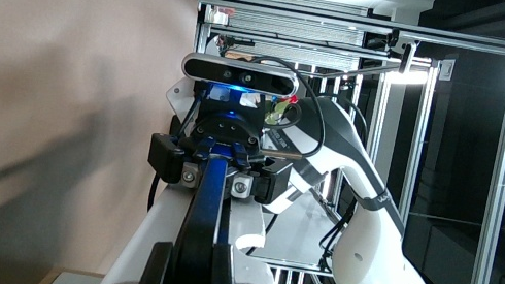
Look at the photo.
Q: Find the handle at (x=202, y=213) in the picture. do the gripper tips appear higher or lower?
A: lower
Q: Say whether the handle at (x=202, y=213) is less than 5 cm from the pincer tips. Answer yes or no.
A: yes
